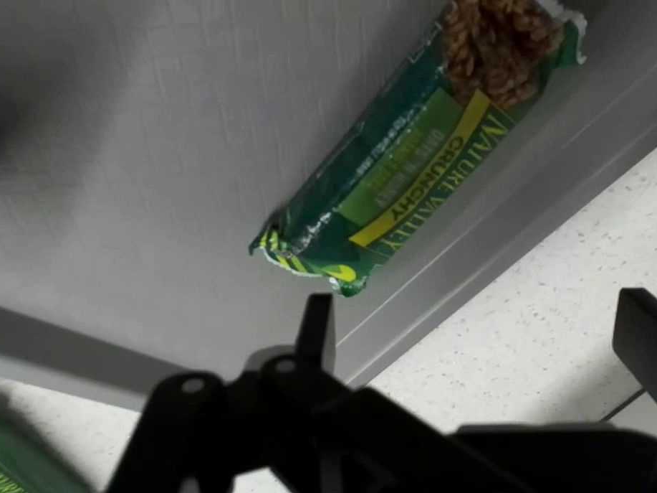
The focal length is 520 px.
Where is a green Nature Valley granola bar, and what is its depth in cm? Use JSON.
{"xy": [466, 87], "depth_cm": 16.1}
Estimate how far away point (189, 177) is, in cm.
18.5
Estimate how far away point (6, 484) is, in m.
0.240
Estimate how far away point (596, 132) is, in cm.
21.0
